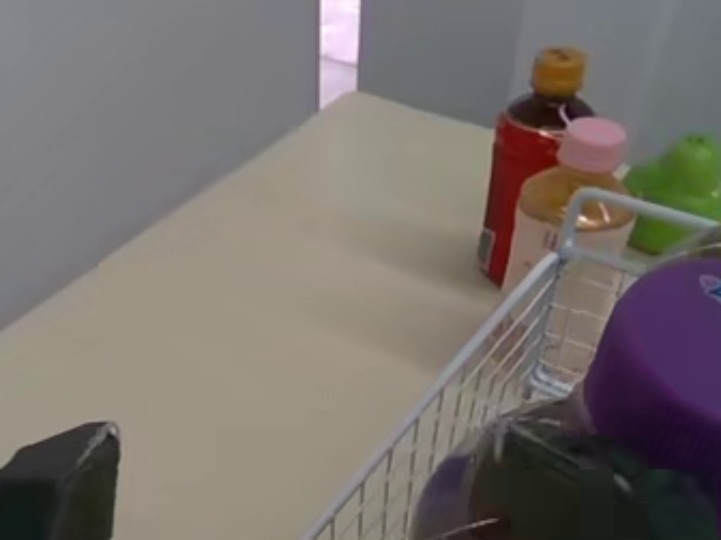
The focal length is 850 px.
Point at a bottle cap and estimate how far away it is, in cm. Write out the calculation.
Position in the image: (595, 142)
Edge pixels: (561, 145), (625, 145)
Apparent size = 625 - 561 = 64 px
Real size ≈ 3.0 cm
Depth = focal length * real size / apparent size = 850 * 3.0 / 64 = 39.8 cm
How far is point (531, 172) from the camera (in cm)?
50.5
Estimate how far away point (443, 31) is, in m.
0.899
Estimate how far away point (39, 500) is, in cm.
7.6
